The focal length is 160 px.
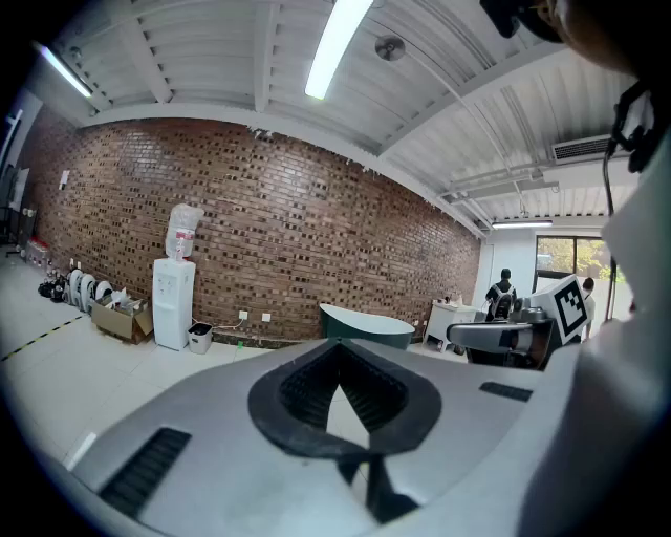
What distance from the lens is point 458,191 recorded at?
6.922ft

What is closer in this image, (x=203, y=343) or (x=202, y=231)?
(x=203, y=343)

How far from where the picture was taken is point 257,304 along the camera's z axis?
1.544 metres

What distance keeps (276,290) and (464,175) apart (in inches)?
124.70

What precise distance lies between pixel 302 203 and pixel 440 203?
2497mm

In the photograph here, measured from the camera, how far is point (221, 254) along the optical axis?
1382mm

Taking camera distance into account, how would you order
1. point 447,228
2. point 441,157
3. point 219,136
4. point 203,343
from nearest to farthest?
1. point 203,343
2. point 219,136
3. point 441,157
4. point 447,228

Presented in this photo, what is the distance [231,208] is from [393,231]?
2.030 m

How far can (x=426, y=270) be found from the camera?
2.482 m

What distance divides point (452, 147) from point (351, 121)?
1.352m

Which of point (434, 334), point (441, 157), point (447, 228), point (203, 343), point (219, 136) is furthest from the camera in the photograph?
point (447, 228)

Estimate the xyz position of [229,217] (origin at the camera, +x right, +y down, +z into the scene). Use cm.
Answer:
(-108.5, -43.9, 138.5)

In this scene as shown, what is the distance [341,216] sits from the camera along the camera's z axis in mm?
1842

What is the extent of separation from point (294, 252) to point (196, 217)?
3.358 ft

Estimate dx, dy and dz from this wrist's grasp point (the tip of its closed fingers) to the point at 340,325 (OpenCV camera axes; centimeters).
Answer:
(2.0, 49.7, 117.9)

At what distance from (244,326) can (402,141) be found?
284.6 centimetres

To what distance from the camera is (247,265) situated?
4.890ft

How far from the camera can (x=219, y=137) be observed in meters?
1.239

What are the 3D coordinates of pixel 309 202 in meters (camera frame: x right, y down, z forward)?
(-0.302, -0.651, 1.692)

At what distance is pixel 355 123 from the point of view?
1.640 metres

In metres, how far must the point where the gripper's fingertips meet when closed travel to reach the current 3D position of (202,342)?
1.740

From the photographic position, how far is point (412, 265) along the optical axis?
2.346 metres

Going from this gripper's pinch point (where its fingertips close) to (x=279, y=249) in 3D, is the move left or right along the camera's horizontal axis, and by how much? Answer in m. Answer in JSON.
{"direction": "left", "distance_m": 0.612}

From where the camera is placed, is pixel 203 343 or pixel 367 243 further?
pixel 367 243

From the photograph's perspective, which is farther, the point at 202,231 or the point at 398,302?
the point at 398,302

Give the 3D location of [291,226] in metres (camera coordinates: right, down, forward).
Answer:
(-0.480, -0.377, 1.636)

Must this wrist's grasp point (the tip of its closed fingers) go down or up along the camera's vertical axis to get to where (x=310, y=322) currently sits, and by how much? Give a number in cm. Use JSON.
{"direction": "down", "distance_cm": 67.0}
